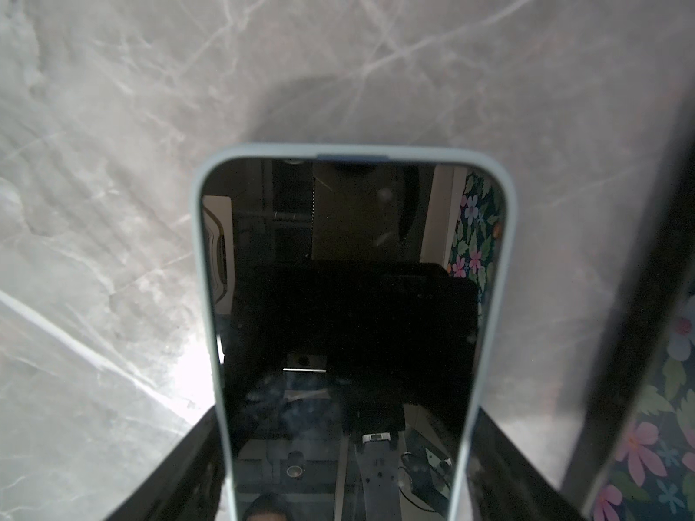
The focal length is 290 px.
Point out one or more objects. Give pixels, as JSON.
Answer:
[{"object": "black-screened phone", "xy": [346, 279]}]

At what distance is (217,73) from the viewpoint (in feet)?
0.243

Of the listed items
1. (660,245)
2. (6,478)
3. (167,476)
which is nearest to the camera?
(167,476)

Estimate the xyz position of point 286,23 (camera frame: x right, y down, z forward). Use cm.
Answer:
(-1.5, -5.5, 7.0)

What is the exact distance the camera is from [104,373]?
0.339ft

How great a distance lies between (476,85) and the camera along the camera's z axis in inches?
2.83

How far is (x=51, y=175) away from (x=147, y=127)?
0.035 meters

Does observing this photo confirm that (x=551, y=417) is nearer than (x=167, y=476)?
No

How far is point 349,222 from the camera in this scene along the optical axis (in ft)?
0.262

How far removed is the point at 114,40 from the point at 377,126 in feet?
0.237

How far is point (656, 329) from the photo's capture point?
0.085 meters

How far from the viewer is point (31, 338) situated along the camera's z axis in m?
0.101

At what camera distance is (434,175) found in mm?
77

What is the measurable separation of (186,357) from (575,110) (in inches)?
5.20

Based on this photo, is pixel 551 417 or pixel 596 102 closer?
pixel 596 102

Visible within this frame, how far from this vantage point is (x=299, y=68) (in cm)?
7.3

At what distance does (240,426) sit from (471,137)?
0.094 metres

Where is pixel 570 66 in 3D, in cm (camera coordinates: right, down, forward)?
(5.3, -4.3, 7.0)
